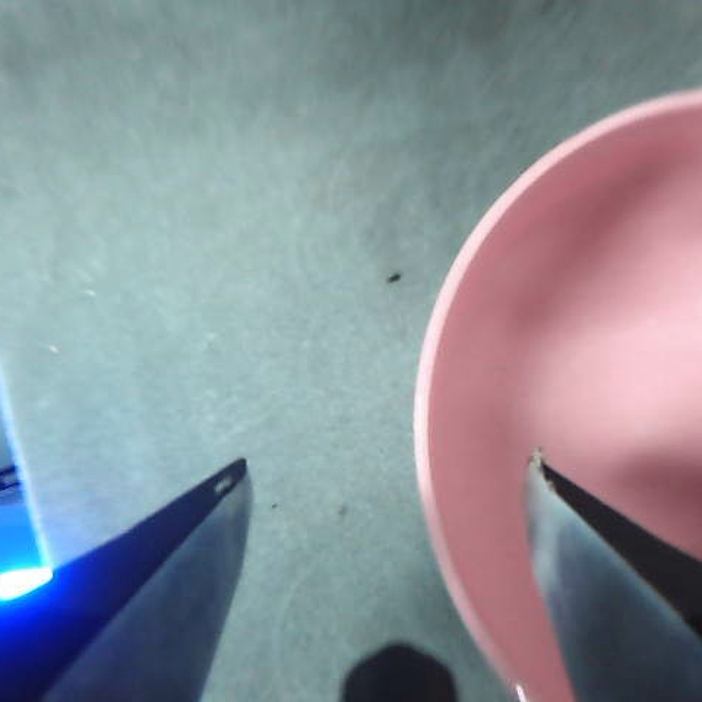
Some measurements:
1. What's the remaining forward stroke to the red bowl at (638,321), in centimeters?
The red bowl at (638,321) is 8.1 cm ahead.
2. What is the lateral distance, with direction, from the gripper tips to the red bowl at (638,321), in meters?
0.079 m to the right, more or less.
